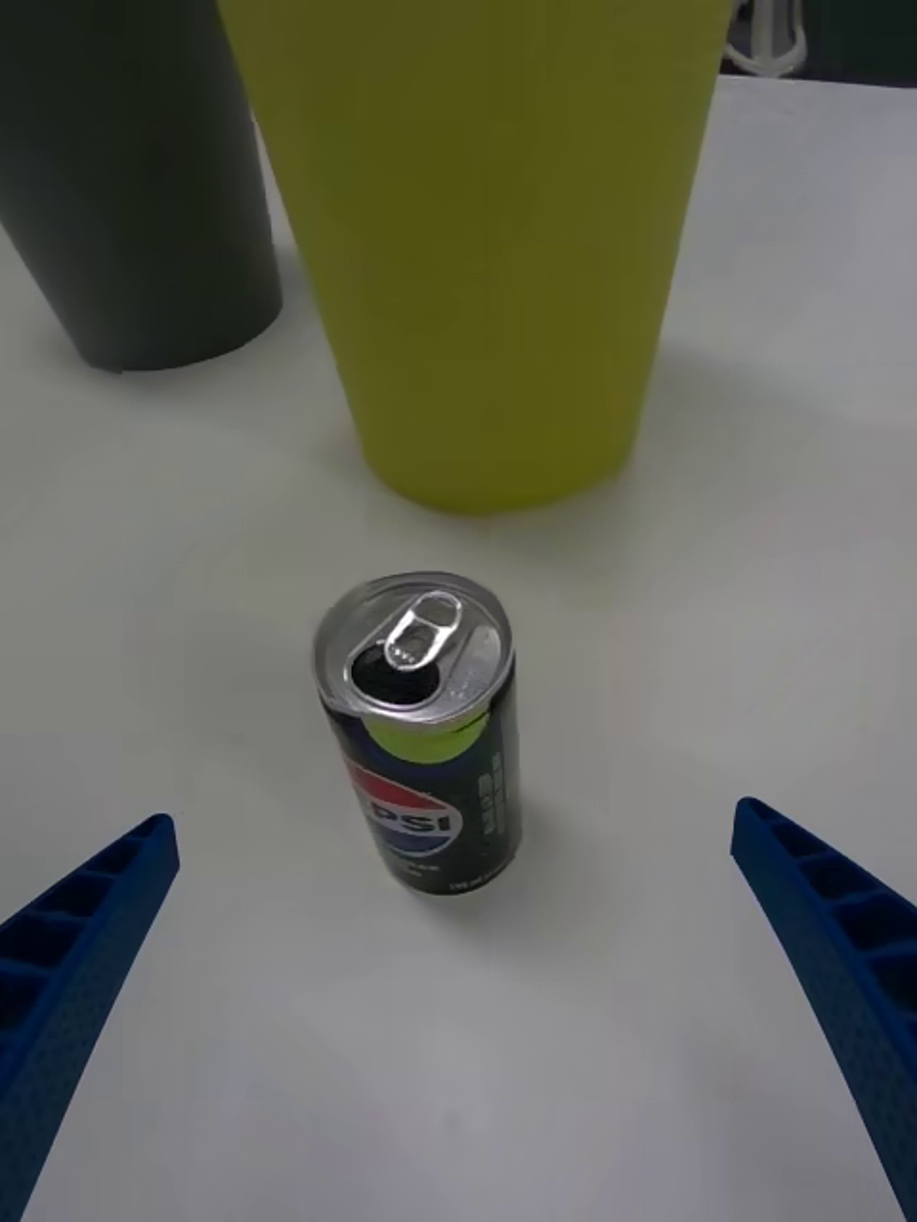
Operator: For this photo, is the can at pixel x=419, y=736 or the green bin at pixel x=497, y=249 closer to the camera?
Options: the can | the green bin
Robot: the can
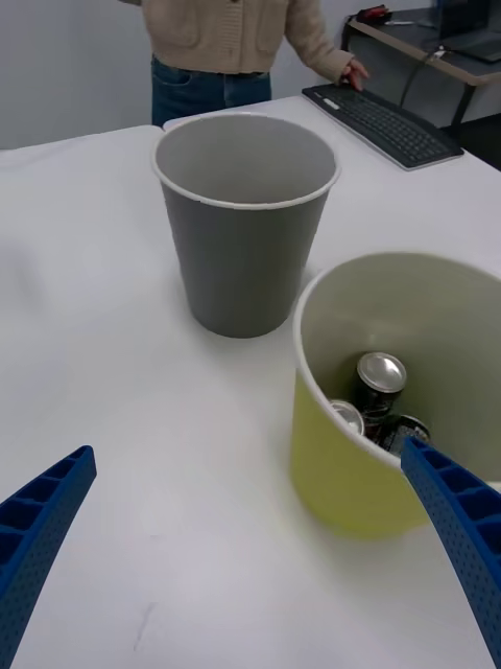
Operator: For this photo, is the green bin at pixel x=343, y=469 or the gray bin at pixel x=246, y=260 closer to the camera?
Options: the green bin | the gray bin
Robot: the green bin
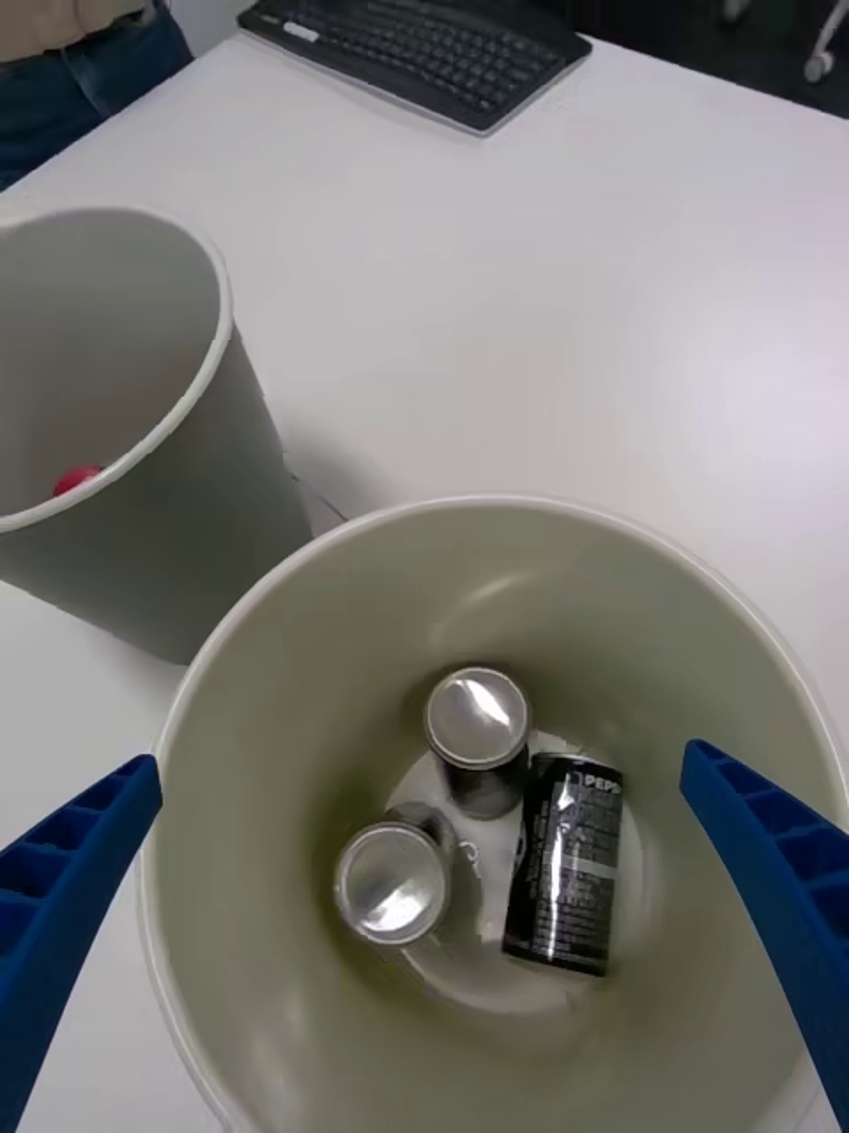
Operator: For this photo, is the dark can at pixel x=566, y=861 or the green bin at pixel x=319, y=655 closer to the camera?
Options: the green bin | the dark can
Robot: the green bin
